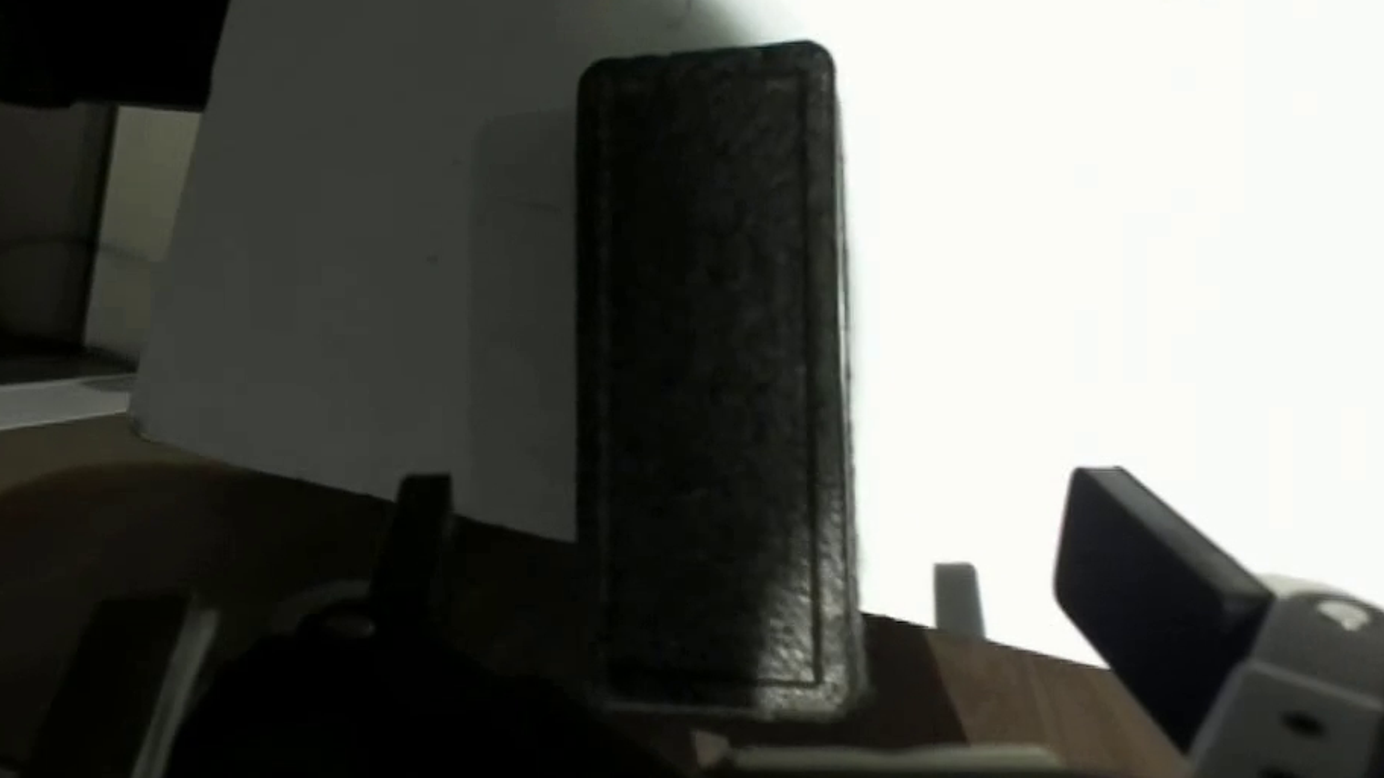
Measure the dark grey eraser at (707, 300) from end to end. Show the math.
Physical size ≈ 12.6 cm
Endpoints: (695, 54), (727, 711)
Size in pixels = √((727 − 695)² + (711 − 54)²) = 658 px
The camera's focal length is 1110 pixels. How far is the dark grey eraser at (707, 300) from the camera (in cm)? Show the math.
Depth = focal length × physical size / size in pixels = 1110 × 12.6 / 658 = 21.3 cm
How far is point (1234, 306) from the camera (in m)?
0.217
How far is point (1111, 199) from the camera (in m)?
0.223
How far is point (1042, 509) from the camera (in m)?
0.223
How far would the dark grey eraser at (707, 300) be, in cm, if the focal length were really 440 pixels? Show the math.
Depth = focal length × physical size / size in pixels = 440 × 12.6 / 658 = 8.4 cm
